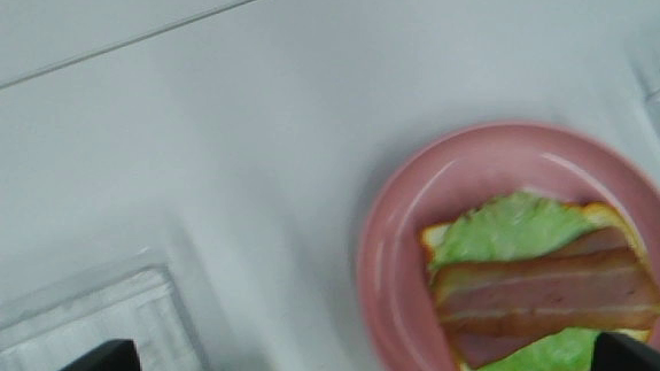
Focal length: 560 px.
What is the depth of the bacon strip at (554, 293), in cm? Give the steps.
Physical span ~ 13.3 cm
Edge pixels: (435, 302), (656, 286)
Span in the image = sqrt((656 - 435)**2 + (302 - 286)**2) = 222 px
Depth = focal length * physical span / span in the image = 560 * 13.3 / 222 = 33.5 cm
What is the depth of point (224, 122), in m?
0.375
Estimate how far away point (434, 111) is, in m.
0.385
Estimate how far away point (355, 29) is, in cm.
38.9
